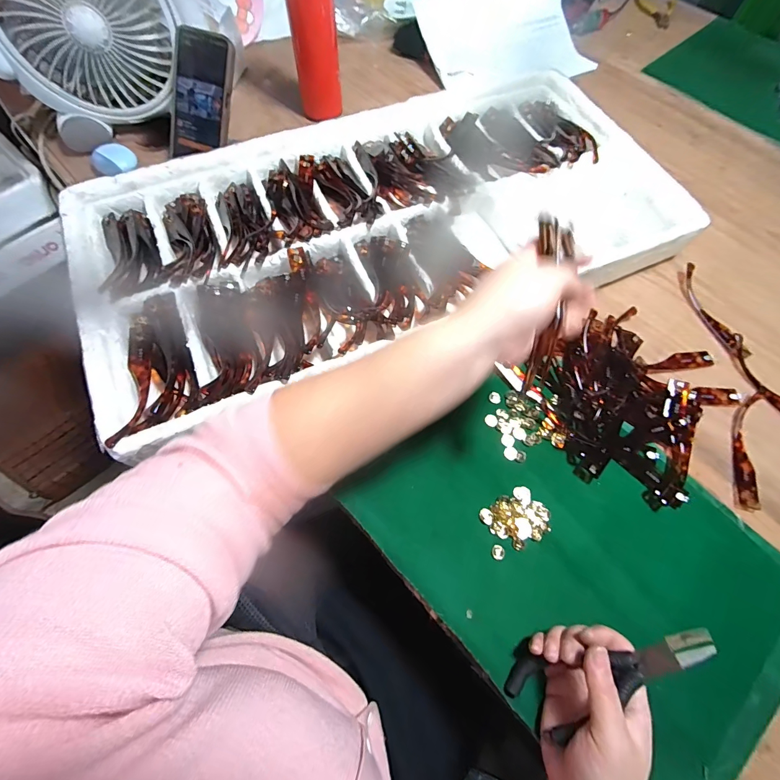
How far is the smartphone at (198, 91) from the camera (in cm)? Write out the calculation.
Edges: (206, 30), (198, 153)
Real size across the view ≈ 16.3 cm
Apparent size = √((206 - 198)² + (153 - 30)²) = 123 px
Focal length ≈ 370 px
Depth = focal length × real size / apparent size = 370 × 16.3 / 123 = 49.0 cm
